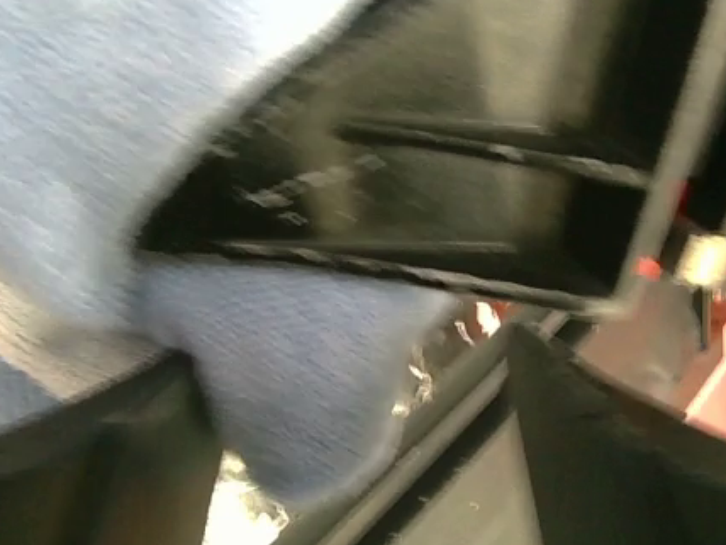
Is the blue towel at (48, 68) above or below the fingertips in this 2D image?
The blue towel at (48, 68) appears above the fingertips in the 2D image.
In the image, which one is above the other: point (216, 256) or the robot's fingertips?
In the image, point (216, 256) is above the robot's fingertips.
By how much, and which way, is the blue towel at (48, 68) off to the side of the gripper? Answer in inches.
It's 1.8in left.
